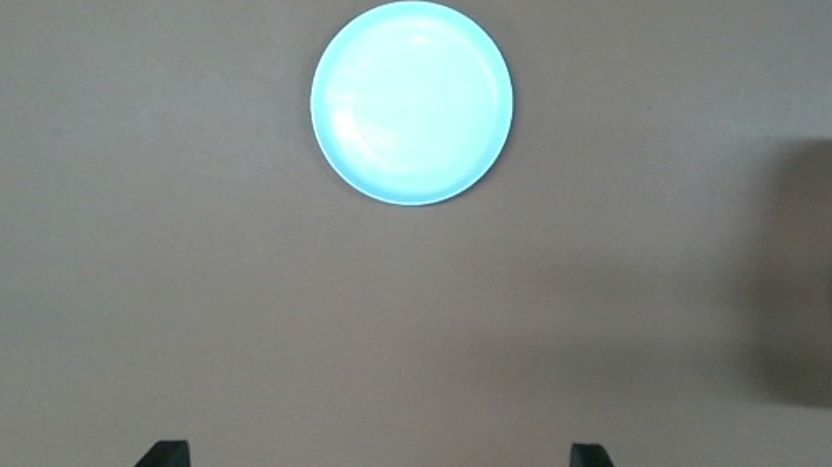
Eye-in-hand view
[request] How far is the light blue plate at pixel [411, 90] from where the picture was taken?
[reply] 59 centimeters or so.
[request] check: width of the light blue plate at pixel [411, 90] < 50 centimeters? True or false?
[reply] true
